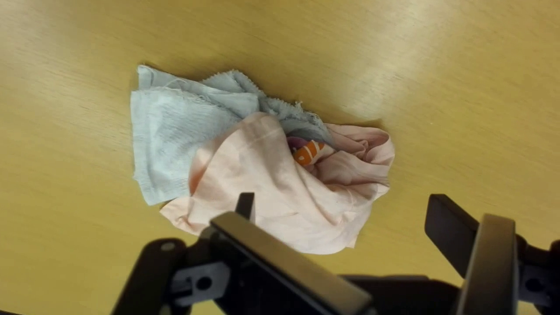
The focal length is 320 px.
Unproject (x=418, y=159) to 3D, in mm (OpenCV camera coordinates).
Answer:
(181, 1, 425)

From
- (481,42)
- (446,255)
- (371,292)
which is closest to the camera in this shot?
(371,292)

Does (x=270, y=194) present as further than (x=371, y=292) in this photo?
Yes

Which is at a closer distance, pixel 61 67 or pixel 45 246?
pixel 61 67

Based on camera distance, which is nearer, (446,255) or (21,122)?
(446,255)

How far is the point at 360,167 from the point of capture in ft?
1.287

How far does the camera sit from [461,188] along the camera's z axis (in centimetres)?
45.0

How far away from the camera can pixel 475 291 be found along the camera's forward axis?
0.079m

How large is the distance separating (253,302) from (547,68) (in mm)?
414

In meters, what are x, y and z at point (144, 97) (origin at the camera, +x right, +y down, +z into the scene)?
(-0.162, -0.073, 0.380)

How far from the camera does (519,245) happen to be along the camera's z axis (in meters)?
0.113

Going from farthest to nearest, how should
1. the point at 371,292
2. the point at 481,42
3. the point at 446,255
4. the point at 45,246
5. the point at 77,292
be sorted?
the point at 77,292, the point at 45,246, the point at 481,42, the point at 446,255, the point at 371,292

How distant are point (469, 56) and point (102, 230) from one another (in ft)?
1.937

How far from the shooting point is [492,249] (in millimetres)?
100

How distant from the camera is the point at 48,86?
390 millimetres

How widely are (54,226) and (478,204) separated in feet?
2.216

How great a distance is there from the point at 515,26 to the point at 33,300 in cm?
94.6

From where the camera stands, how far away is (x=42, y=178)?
1.576 ft

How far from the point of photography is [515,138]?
40.0 centimetres

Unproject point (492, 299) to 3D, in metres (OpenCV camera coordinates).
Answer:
(0.049, 0.033, 0.075)

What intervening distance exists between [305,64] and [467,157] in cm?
24.7

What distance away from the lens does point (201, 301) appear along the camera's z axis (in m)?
0.113

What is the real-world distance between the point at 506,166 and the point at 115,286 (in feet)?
2.344
